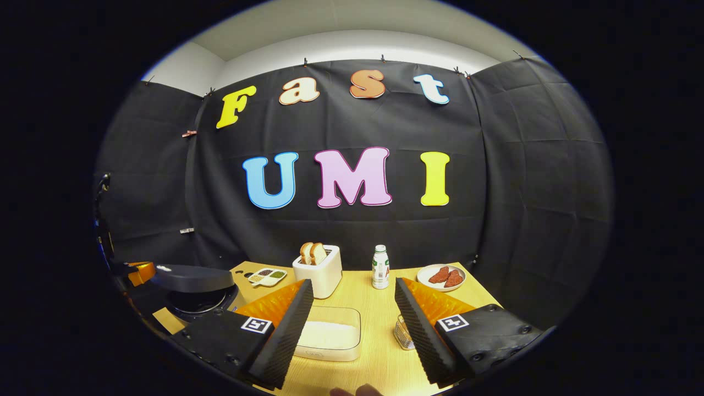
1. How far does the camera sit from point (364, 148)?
83.0 cm
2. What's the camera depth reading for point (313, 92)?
77.9 cm
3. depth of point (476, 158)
83.6 cm
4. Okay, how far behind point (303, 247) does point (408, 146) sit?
26.1 cm
